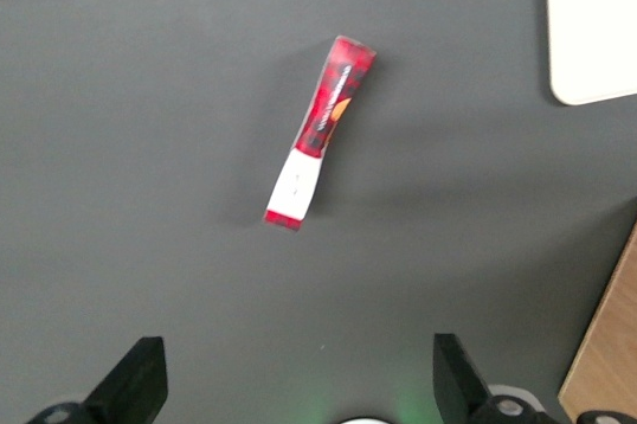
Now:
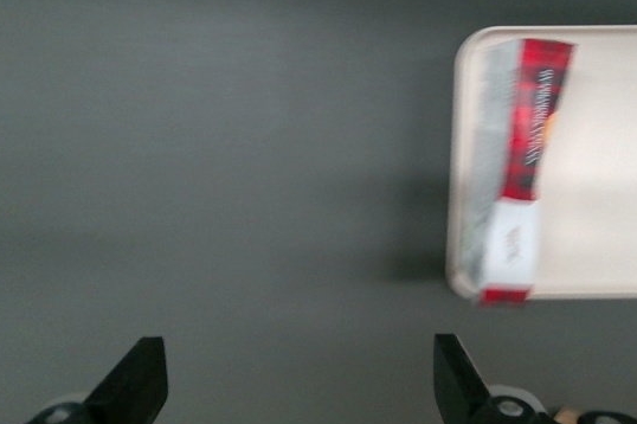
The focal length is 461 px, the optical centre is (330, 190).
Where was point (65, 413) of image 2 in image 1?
on the gripper
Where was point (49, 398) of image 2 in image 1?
[246, 247]
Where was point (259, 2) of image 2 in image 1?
out of view
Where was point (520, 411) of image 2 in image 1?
on the gripper
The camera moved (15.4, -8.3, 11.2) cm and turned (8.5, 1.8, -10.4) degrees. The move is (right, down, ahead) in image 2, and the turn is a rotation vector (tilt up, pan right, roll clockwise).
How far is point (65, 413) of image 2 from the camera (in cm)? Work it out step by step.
Match in image 1: it moves with the camera, so can't triangulate
Depth ≈ 10.5 cm
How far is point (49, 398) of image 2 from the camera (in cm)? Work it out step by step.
Match in image 1: (246, 247)
Lens distortion: small
Without the rotation = (246, 247) rotated by (-8.5, -1.8, 10.4) degrees = (213, 300)
Disparity in x = 213 - 49 = 164 px
Pixels from centre = 213 - 330 = -117 px
Depth = (focal length × move right - pixels from centre × move ahead) / disparity = (461 × 15.4 - (-117) × 11.2) / 164 = (7099.4 - (-1310.4)) / 164 = 8409.8 / 164 = 51.3 cm
